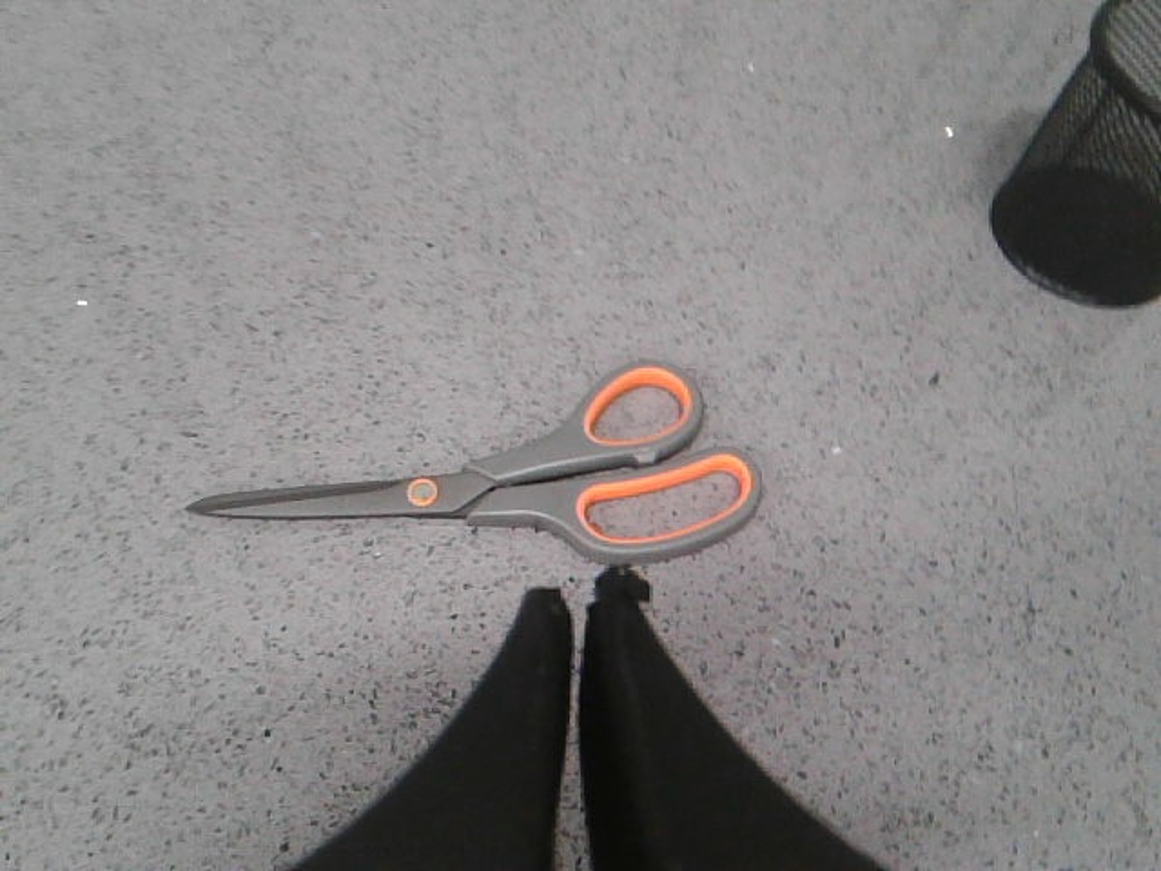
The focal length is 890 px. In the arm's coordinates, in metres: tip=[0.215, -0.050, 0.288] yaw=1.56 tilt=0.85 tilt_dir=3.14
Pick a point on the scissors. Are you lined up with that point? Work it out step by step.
Scissors: at (537, 485)
Spot straight below the gripper: (563, 788)
Error right in the picture ≈ -0.012 m
Error up in the picture ≈ 0.100 m
Picture right, in the arm's axes = (cos(yaw), sin(yaw)) = (cos(1.56), sin(1.56)) = (0.011, 1.000)
Picture up, in the arm's axes = (-sin(yaw), cos(yaw)) = (-1.000, 0.011)
Move = error right * picture right + error up * picture up = -0.012 * (0.011, 1.000) + 0.100 * (-1.000, 0.011) = (-0.100, -0.011) m
New position = tip + move = (0.215, -0.050) + (-0.100, -0.011) = (0.115, -0.061) m
Distance to move = sqrt((-0.100)^2 + (-0.011)^2) = 0.101 m
Lined up (within 0.02 m)? 0.101 >= 0.02, so no
